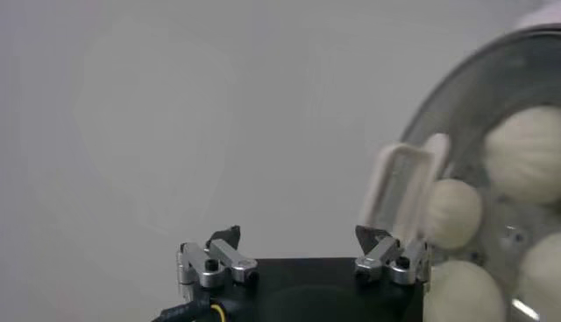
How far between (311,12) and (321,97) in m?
0.151

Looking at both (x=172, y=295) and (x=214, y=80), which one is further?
(x=172, y=295)

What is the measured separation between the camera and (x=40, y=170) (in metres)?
0.554

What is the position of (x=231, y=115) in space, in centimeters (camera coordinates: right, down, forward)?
(-9.0, -9.2, 53.5)

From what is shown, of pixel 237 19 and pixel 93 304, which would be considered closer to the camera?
pixel 237 19

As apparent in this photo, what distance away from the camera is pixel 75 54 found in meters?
0.537

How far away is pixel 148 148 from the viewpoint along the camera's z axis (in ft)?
1.796

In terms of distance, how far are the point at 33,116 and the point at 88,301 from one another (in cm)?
37.8

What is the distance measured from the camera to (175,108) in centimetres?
54.0

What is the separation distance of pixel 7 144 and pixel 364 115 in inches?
26.82

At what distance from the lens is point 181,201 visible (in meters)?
0.552

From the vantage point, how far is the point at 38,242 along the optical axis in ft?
1.857

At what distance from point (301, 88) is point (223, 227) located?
299 mm

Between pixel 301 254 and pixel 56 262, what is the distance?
1.597ft

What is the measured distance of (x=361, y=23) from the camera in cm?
51.7

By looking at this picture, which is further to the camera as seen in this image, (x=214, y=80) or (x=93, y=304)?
(x=93, y=304)

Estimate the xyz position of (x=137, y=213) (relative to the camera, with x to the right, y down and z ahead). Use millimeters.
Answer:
(-278, 92, 558)

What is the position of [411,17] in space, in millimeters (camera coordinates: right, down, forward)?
(236, -268, 516)

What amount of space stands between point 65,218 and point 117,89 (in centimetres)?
27.2

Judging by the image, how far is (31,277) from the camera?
574 mm

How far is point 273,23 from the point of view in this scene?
20.43 inches
